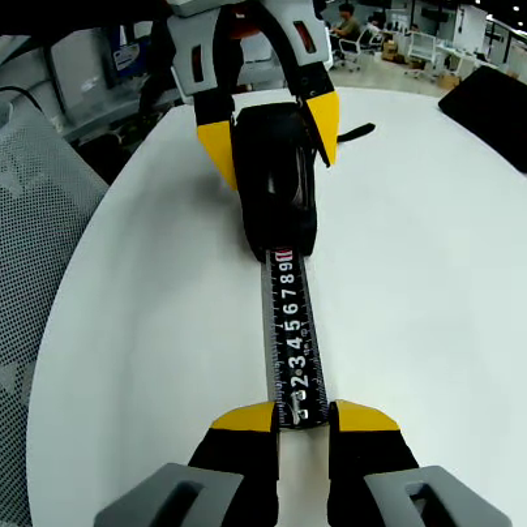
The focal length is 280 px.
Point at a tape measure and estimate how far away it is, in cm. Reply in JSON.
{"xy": [300, 398], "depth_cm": 11.5}
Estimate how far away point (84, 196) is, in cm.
25.1
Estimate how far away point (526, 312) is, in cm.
15.1
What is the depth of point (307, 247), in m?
0.177
